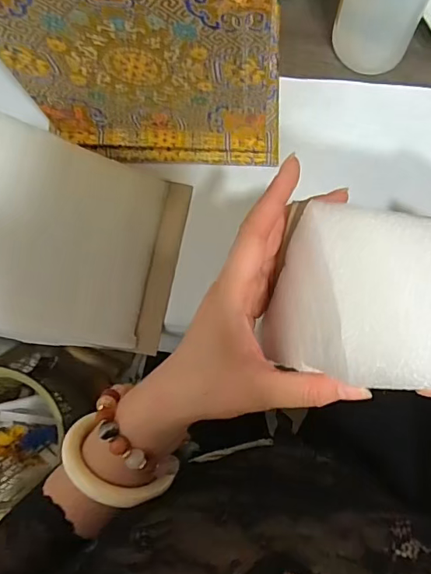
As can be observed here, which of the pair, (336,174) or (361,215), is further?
(336,174)

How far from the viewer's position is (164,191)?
0.454 meters

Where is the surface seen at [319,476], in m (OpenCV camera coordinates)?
(0.087, 0.155, 0.383)

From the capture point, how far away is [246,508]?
0.301 metres

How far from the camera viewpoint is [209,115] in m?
0.400

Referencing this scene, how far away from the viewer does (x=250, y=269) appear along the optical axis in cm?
26.6

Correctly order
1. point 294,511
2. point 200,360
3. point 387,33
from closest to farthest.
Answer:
point 200,360 → point 294,511 → point 387,33

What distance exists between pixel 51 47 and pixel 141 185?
5.40 inches

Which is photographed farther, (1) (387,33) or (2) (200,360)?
(1) (387,33)

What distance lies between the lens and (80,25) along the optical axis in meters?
0.306

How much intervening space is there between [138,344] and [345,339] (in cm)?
27.5

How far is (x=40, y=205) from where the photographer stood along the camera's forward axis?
0.406 m

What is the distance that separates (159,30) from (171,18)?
1.4 centimetres

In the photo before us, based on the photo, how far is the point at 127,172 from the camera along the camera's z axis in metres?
0.436

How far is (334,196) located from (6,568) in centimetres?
32.4

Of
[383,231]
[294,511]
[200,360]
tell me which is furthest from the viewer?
[294,511]

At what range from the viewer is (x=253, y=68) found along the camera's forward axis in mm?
332

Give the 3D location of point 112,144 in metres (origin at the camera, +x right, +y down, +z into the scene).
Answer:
(-0.089, -0.129, 0.450)

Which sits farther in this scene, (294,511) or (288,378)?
(294,511)

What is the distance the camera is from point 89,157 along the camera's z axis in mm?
418

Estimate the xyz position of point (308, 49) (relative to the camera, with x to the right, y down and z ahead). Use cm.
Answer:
(9.7, -24.2, 48.0)

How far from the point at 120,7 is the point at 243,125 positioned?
14.9 centimetres

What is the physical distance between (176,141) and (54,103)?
101 mm
